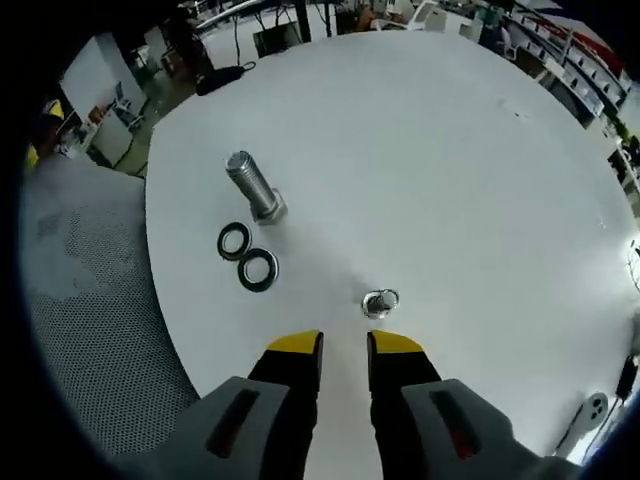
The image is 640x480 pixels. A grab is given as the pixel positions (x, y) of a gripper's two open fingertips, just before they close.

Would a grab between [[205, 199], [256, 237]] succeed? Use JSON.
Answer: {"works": false, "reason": "misses"}

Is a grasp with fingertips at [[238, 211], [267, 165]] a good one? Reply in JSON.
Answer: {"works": true}

